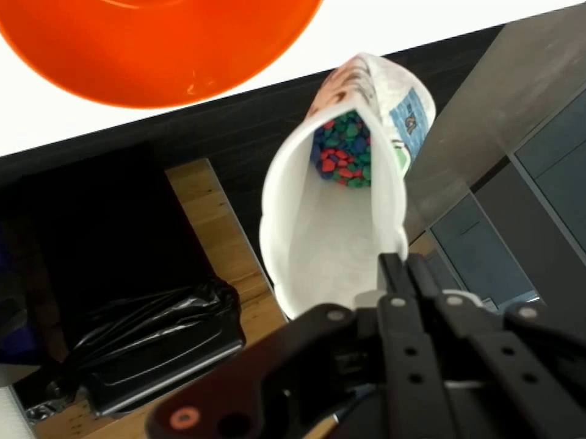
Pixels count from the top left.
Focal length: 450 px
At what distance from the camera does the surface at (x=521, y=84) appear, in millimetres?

2666 millimetres

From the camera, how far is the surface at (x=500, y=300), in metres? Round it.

4.40 metres

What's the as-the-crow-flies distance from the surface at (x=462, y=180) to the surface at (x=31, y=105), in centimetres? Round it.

388 centimetres

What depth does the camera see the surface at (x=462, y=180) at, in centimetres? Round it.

383 centimetres

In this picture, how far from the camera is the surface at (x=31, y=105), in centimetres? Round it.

35 centimetres

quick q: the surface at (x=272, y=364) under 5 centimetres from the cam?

No

